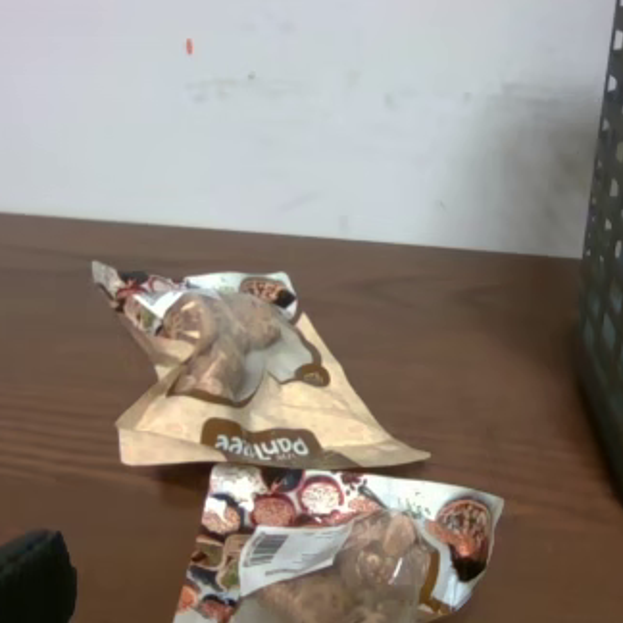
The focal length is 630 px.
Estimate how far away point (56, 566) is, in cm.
8.8
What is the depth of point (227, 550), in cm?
27.9
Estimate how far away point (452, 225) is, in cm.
60.9
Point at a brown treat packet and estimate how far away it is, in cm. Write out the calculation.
Location: (339, 556)
Opposite edges: (186, 575), (468, 596)
Span in pixels = √((468 - 186)² + (596 - 575)²) = 283 px
True span ≈ 12.0 cm
Distance from the camera = focal length × true span / span in pixels = 630 × 12.0 / 283 = 26.7 cm
